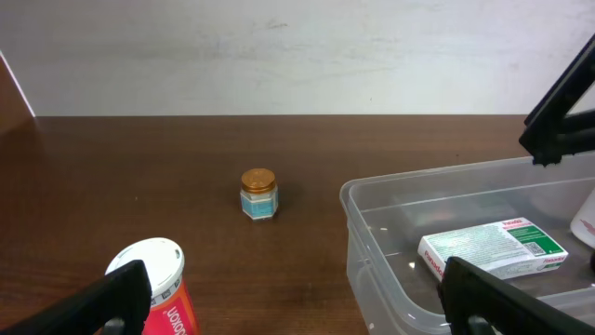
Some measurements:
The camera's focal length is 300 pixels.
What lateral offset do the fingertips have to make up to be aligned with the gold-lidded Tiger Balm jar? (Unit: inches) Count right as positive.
-1.7

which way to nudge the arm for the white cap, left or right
left

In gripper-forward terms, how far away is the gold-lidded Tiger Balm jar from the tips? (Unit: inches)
8.7

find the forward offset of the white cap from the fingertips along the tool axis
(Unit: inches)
2.2

